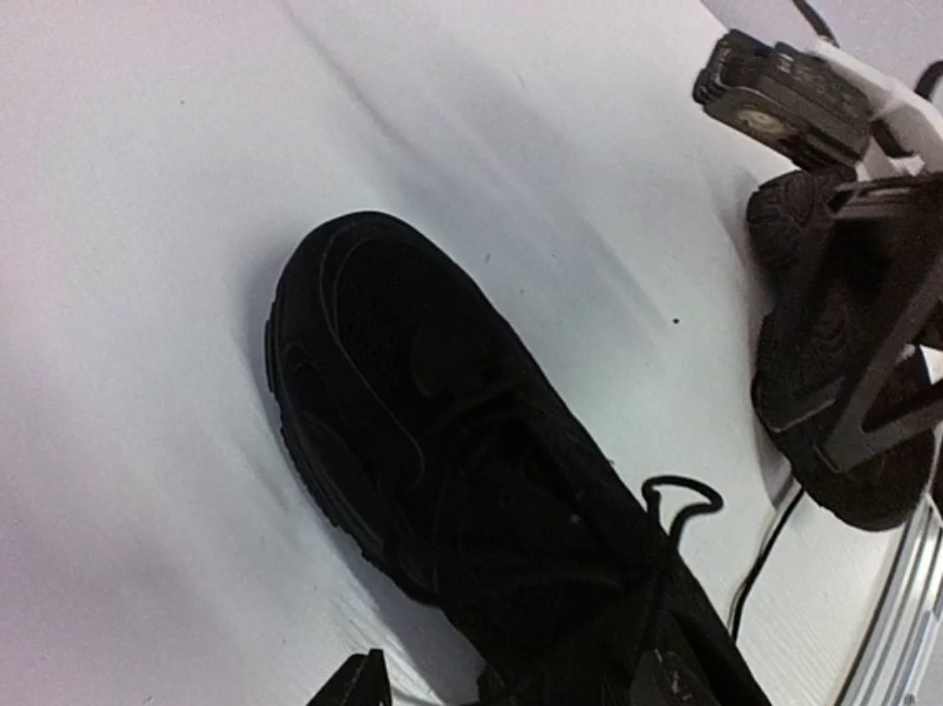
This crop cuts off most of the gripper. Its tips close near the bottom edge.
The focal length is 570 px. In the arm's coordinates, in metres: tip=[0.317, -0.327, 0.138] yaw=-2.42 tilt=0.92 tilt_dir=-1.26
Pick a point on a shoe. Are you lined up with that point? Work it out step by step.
Shoe: at (430, 437)
Where the gripper would land if lowered vertically: (362, 629)
Error right in the picture ≈ 0.002 m
Error up in the picture ≈ 0.062 m
Picture right, in the arm's axes = (cos(yaw), sin(yaw)) = (cos(-2.42), sin(-2.42)) = (-0.751, -0.661)
Picture up, in the arm's axes = (-sin(yaw), cos(yaw)) = (0.661, -0.751)
Move = error right × picture right + error up × picture up = 0.002 × (-0.751, -0.661) + 0.062 × (0.661, -0.751) = (0.039, -0.048) m
New position = tip + move = (0.317, -0.327) + (0.039, -0.048) = (0.356, -0.375) m
Length of the move = √(0.039² + (-0.048)²) = 0.062 m
Lined up (within 0.02 m)? 0.062 ≥ 0.02, so no
